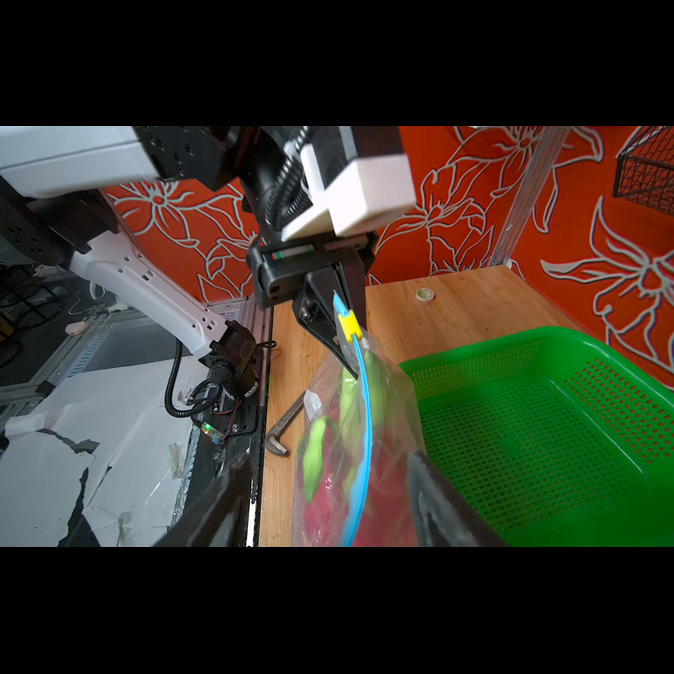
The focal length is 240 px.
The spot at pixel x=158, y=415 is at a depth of 479 millimetres.
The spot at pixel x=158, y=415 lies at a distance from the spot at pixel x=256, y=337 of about 253 millimetres.
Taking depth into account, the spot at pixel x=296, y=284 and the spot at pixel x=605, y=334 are 713 millimetres apart.
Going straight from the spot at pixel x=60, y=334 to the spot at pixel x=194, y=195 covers 602 millimetres.
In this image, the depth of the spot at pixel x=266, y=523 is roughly 347 millimetres.
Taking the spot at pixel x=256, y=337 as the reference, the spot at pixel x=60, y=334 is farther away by 93 millimetres.
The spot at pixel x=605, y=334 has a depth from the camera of 514 millimetres.
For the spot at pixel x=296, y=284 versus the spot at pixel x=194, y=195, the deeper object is the spot at pixel x=194, y=195.
